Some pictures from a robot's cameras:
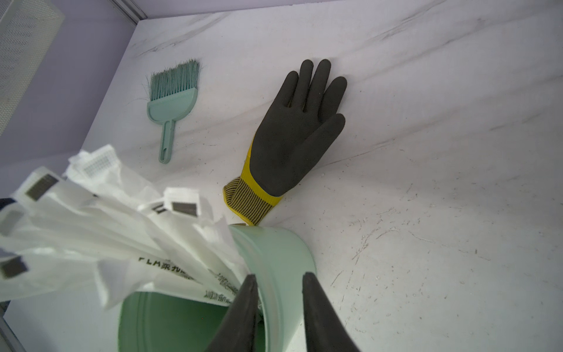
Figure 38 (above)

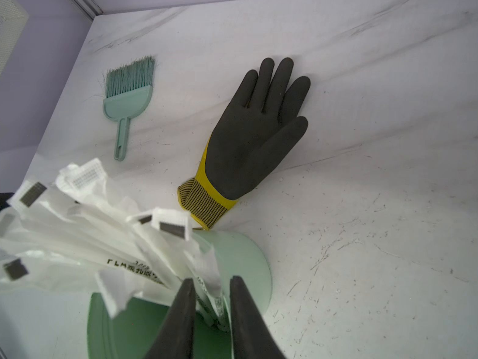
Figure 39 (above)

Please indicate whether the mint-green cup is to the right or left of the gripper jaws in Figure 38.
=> Left.
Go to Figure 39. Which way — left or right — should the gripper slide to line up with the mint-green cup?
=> Left.
